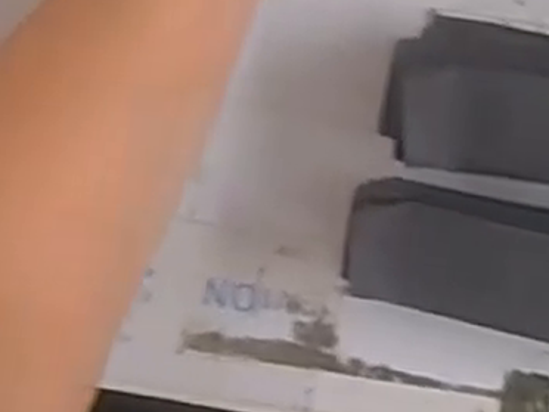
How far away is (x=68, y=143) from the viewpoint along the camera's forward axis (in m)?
0.379

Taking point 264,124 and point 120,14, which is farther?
point 264,124

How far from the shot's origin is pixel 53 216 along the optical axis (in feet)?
1.218

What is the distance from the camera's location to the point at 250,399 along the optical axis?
20.65 inches

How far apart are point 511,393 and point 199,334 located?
0.142 metres

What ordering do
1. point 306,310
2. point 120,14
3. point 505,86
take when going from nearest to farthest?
1. point 120,14
2. point 505,86
3. point 306,310

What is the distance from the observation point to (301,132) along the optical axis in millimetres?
536

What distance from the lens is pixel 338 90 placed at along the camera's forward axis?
0.534 metres

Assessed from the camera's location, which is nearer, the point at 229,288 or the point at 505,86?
the point at 505,86

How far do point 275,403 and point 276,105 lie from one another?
0.134m

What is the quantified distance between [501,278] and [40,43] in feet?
0.674

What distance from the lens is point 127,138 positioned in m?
0.382

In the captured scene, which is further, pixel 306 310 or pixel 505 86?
pixel 306 310

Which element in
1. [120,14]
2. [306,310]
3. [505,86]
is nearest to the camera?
[120,14]

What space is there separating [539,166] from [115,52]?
18.3 cm

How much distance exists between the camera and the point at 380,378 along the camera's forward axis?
518 mm

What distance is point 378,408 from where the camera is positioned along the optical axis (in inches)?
20.36

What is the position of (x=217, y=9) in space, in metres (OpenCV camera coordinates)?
(-0.019, -0.067, 0.401)

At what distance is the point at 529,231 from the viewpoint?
1.541 feet

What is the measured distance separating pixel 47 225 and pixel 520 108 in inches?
7.86

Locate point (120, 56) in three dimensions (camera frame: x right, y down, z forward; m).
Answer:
(-0.050, -0.049, 0.387)

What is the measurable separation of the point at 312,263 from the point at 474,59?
0.126 meters

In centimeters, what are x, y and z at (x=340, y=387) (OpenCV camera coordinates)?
(3.0, 8.1, 52.2)
